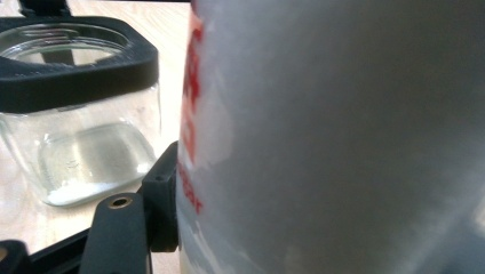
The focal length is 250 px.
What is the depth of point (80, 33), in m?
0.139
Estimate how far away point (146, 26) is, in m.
0.383
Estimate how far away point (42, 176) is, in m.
0.127
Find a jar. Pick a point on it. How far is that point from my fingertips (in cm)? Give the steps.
Where the fingertips would meet: pixel (261, 151), depth: about 11.2 cm
Jar: pixel (79, 94), depth: about 10.5 cm
Forward = object depth - fingertip depth = 10.5 - 11.2 = -0.7 cm
Right of the fingertips: about -7.8 cm
Down from the fingertips: about -2.5 cm
Straight-line distance = sqrt(forward^2 + right^2 + down^2) = sqrt((-0.7)^2 + (-7.8)^2 + (-2.5)^2) = 8.2 cm
